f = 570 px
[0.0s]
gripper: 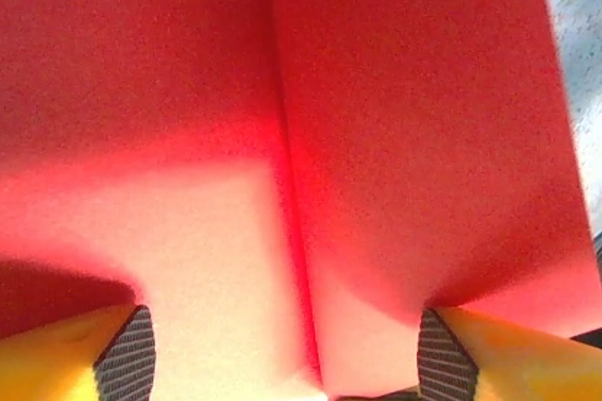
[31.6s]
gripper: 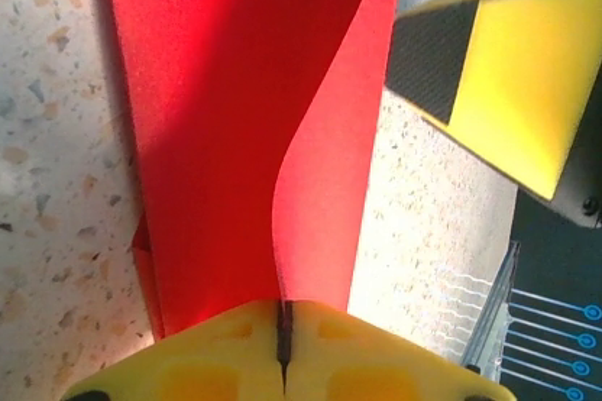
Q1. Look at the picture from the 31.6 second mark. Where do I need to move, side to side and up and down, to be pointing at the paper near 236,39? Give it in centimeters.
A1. left 0.8 and up 4.3

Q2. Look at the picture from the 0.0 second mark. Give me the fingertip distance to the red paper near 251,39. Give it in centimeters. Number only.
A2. 4.9

